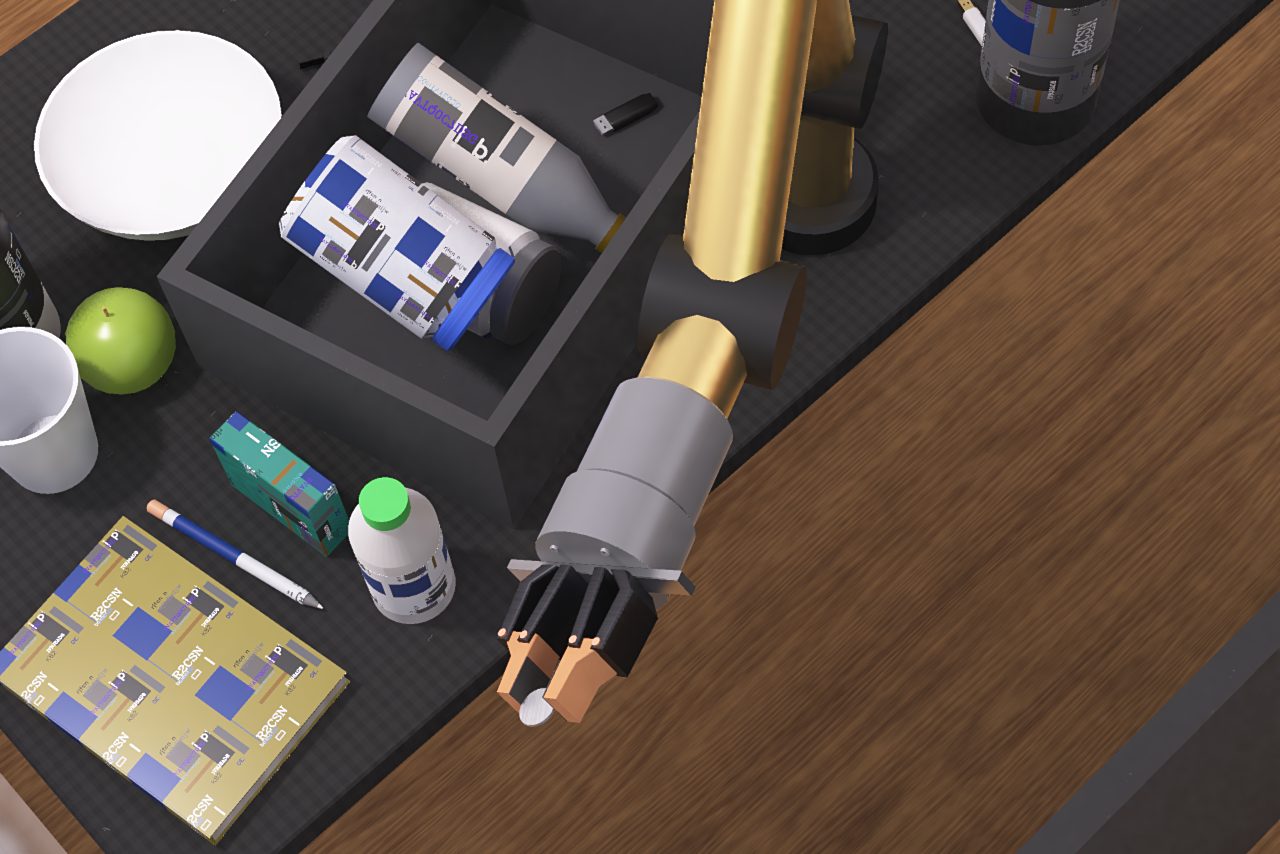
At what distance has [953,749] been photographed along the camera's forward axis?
2097 mm

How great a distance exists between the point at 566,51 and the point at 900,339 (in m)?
0.786

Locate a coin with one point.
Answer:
(535, 709)

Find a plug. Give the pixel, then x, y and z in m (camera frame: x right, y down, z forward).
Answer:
(626,114), at (-0.010, -0.228, 1.585)

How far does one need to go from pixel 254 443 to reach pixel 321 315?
0.502ft

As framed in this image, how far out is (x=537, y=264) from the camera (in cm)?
145.7

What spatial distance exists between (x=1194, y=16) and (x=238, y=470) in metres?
0.779

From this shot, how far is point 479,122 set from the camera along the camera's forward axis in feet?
4.772

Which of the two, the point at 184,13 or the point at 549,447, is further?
the point at 184,13

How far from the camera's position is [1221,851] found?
177.1 centimetres

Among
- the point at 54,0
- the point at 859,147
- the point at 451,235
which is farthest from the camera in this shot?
the point at 54,0

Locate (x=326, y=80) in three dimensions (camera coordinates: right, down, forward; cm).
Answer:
(-21.4, -23.6, 147.9)

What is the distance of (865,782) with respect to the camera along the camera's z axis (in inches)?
82.11

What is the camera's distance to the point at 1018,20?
146.0 centimetres

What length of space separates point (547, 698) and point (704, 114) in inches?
12.90

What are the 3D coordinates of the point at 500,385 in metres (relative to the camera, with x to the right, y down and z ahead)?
(-0.096, -0.029, 1.495)

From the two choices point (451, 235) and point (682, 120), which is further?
point (682, 120)

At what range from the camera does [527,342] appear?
1.510m

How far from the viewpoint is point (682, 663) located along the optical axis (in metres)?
2.152
